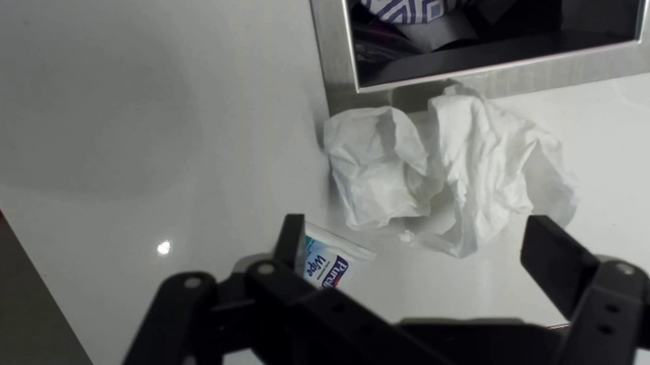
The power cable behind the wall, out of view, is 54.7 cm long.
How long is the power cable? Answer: 54.7 cm
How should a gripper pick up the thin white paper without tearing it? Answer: Pinch a thick fold gently and lift it slowly.
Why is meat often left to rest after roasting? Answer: Resting helps the meat hold on to its juices when it is cut.
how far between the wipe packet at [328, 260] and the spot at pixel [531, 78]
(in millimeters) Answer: 162
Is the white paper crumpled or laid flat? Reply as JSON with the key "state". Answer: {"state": "crumpled"}
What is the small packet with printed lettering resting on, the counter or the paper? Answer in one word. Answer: Counter
